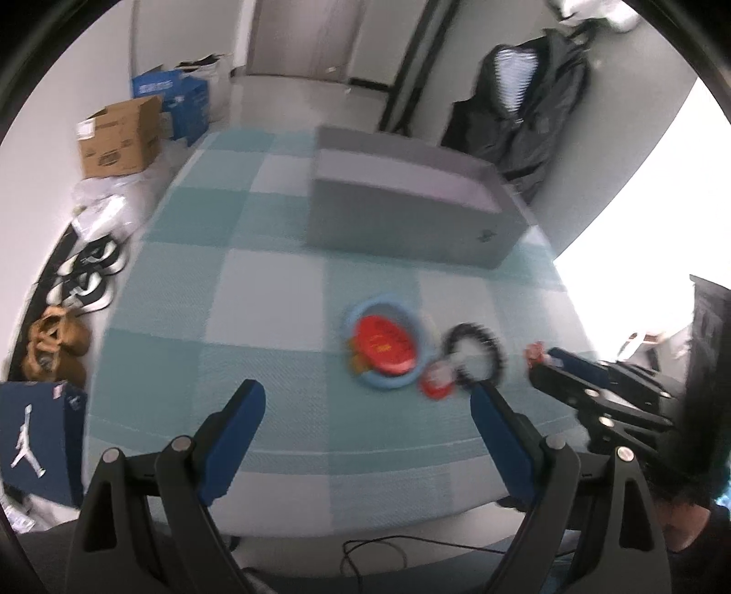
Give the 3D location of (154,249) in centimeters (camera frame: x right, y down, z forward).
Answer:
(-16.0, -4.7, 16.4)

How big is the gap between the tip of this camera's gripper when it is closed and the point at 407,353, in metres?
0.05

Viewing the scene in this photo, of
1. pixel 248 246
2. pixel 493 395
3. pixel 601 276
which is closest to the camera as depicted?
pixel 493 395

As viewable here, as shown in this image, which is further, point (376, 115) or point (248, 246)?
point (376, 115)

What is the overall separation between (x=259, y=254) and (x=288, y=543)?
0.56m

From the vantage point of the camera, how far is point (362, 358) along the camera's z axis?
0.15 metres

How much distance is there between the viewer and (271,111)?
1.19 m

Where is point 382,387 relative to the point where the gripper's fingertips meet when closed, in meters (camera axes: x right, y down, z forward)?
(0.009, 0.008, 0.026)

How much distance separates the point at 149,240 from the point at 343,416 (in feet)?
0.64

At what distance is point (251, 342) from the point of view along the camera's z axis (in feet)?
0.51

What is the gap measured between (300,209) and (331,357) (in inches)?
5.22

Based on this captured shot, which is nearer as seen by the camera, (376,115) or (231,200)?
(231,200)

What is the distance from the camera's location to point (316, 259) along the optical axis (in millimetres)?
200

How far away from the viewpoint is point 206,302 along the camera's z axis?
0.16 metres

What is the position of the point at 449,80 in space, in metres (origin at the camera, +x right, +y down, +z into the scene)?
(0.345, -0.959, 0.838)

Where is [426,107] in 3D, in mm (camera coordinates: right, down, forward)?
(286, -980, 1072)

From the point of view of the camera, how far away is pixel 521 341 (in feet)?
0.69

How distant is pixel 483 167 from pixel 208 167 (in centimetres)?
28.2

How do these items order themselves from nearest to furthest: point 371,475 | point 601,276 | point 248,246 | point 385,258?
point 371,475 < point 248,246 < point 385,258 < point 601,276

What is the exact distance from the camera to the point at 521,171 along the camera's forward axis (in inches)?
16.05

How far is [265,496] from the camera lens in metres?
0.11

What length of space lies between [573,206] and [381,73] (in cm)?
215.9

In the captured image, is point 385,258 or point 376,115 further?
point 376,115

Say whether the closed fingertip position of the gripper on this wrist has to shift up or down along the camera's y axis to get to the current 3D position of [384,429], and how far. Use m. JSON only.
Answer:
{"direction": "down", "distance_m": 0.032}

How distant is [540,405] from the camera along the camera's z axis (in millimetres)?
182

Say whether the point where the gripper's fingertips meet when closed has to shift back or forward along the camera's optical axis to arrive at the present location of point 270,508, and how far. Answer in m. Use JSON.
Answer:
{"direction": "back", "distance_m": 0.021}

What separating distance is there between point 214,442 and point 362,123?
163.9 cm
